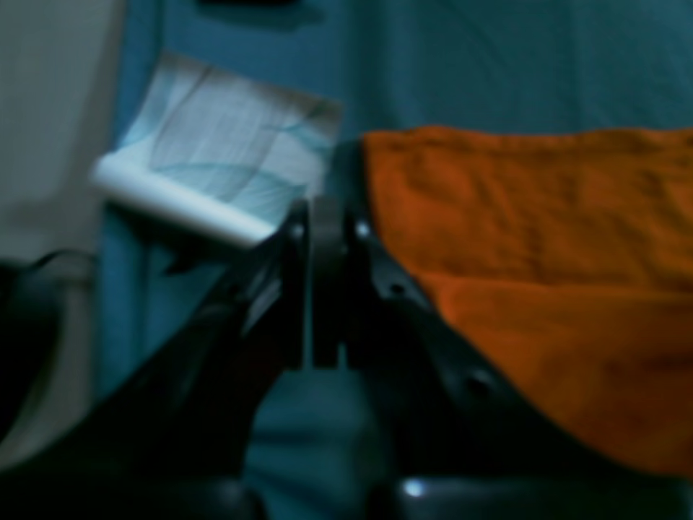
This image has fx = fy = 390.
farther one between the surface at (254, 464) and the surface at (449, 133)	the surface at (449, 133)
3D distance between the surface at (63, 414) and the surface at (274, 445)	116 mm
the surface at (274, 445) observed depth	214 mm
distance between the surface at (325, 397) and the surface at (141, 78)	222 mm
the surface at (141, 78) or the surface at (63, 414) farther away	the surface at (141, 78)
